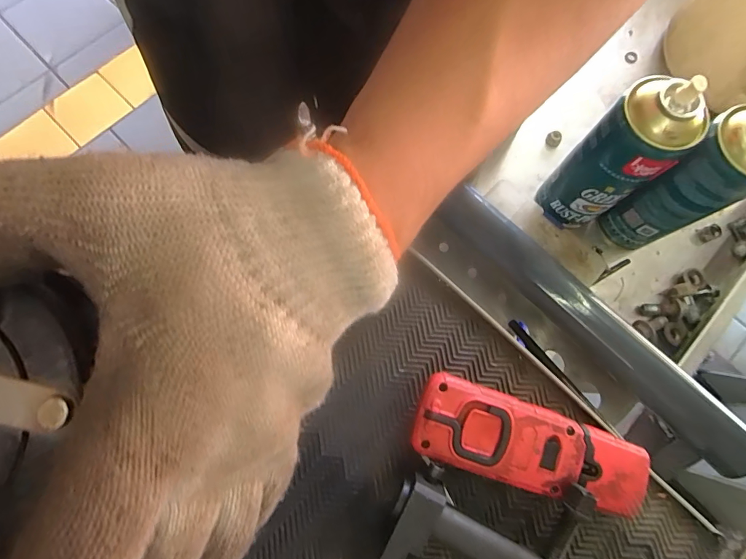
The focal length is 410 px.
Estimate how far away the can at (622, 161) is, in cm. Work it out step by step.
Edge pixels: (548, 220), (705, 78)
True size ~ 18.4 cm
Size in pixels = sqrt((705 - 548)**2 + (220 - 78)**2) = 212 px
Distance = focal length * true size / size in pixels = 410 * 18.4 / 212 = 35.6 cm
